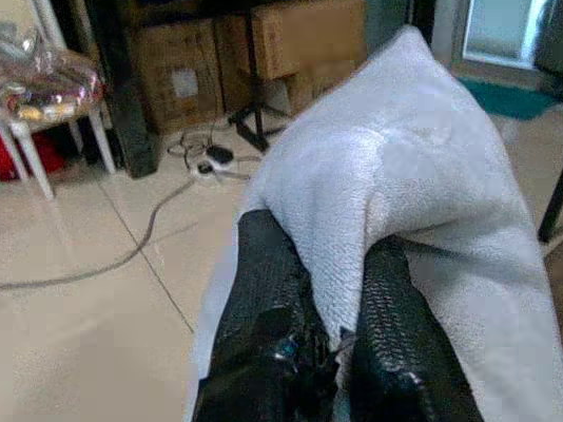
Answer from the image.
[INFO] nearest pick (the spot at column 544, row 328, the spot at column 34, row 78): The spot at column 544, row 328
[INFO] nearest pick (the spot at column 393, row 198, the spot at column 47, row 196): The spot at column 393, row 198
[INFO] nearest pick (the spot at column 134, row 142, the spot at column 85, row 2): The spot at column 85, row 2
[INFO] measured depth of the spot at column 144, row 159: 1326 millimetres
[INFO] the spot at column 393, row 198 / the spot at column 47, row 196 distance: 1387 millimetres
